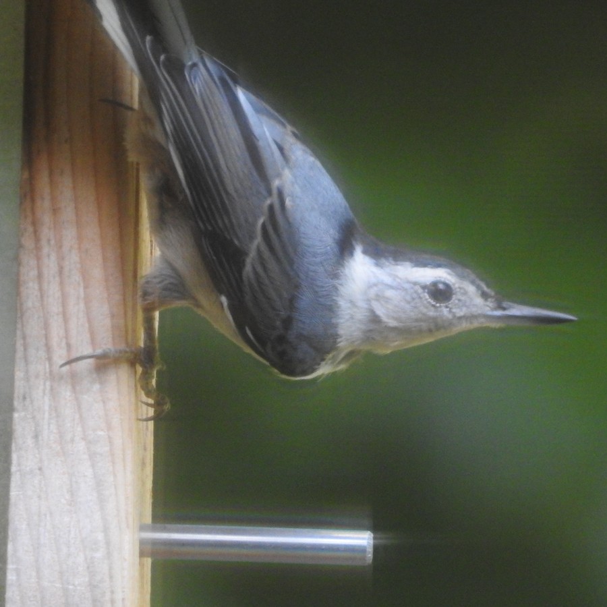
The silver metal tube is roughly 7 mm across.
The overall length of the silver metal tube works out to 45 mm.
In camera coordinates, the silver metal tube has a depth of 211 mm.
